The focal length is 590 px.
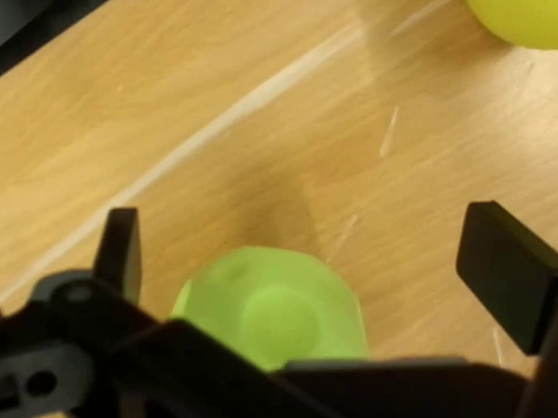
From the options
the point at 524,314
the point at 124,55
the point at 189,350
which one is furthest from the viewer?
the point at 124,55

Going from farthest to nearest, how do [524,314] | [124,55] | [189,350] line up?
[124,55]
[524,314]
[189,350]

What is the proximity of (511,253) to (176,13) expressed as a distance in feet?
0.435

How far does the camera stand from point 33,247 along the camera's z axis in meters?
0.198

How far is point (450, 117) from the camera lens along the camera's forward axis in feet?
0.710

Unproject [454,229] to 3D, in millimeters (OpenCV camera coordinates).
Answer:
(63, 7, 219)

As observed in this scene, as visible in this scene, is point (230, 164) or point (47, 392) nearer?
point (47, 392)

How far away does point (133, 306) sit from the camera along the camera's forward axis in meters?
0.102

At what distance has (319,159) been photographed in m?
0.210

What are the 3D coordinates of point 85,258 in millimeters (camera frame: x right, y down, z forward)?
(-68, 18, 201)

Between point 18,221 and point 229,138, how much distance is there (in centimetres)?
7.9

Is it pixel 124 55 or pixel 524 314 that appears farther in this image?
pixel 124 55

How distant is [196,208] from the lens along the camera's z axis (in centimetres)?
20.5

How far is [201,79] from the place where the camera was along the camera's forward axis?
0.665ft

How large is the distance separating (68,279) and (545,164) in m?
0.179

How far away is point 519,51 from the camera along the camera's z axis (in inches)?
8.60

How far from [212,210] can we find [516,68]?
12.0 centimetres

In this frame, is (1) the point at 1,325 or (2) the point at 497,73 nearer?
(1) the point at 1,325

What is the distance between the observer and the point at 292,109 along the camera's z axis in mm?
208

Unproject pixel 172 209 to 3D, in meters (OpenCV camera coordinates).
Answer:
(-0.038, 0.000, 0.204)

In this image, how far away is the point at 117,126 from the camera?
0.200 m

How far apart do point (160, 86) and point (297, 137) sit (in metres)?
0.051

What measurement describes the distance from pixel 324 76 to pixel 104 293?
5.12 inches
